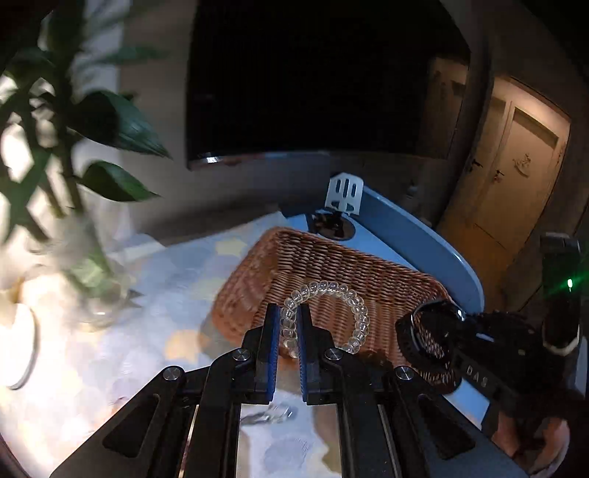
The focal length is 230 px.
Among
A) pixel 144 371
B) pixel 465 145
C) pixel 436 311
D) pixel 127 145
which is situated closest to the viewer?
pixel 127 145

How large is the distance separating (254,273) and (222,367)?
206mm

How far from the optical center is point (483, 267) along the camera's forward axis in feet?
6.038

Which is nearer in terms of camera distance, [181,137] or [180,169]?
[181,137]

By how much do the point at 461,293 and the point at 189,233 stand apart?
1.713ft

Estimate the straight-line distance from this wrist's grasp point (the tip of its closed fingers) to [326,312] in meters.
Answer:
0.167

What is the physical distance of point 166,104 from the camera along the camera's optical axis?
0.795 feet

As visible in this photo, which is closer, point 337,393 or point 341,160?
point 337,393

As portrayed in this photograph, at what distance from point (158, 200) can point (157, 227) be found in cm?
5.0

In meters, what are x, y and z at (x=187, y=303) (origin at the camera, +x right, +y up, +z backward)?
(-0.142, -0.071, -0.284)

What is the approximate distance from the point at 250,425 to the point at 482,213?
12.428 feet

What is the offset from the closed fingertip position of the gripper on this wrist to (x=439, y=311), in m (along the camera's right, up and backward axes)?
(0.137, -0.021, -0.040)

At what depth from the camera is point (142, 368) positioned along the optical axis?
7.93 inches

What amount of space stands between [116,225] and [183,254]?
139mm

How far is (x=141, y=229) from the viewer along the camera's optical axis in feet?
1.115

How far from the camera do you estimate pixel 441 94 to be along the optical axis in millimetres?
439

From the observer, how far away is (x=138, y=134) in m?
0.114

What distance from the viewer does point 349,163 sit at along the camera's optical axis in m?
0.553

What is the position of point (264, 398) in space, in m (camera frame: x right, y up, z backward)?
(-0.009, -0.052, -0.067)

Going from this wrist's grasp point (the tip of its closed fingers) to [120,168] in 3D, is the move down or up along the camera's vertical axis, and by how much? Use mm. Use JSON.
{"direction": "up", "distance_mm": 112}

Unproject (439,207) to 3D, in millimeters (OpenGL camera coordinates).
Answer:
(1048, 311, -1324)

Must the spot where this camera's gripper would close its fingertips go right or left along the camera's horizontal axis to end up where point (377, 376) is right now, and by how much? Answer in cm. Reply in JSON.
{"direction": "right", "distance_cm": 3.2}

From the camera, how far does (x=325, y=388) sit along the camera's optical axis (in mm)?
68

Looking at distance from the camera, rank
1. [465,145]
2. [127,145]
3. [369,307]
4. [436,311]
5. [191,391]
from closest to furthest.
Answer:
[191,391] < [127,145] < [436,311] < [369,307] < [465,145]

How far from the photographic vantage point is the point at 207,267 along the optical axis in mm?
334

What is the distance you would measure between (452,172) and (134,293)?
1644 mm

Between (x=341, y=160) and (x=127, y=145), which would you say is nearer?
(x=127, y=145)
